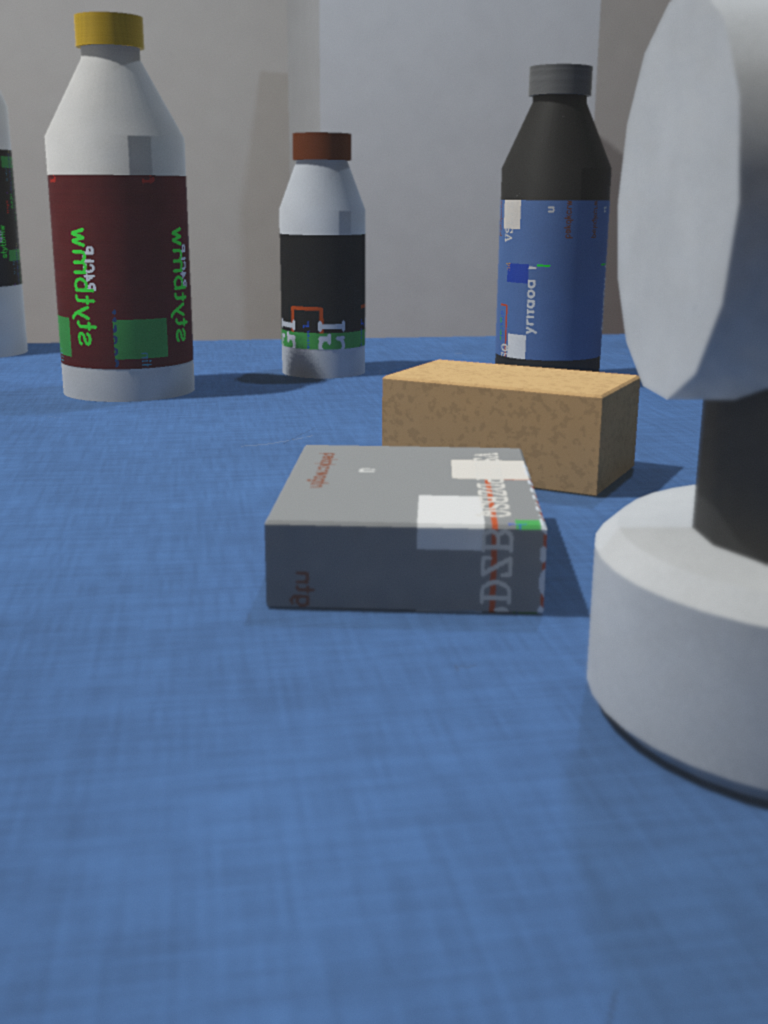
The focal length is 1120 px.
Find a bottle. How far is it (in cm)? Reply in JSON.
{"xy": [554, 228], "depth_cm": 52.8}
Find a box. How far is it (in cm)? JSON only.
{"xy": [407, 531], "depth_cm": 25.5}
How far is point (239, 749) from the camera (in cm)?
19.6
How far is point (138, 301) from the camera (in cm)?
50.4
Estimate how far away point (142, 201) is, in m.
0.494
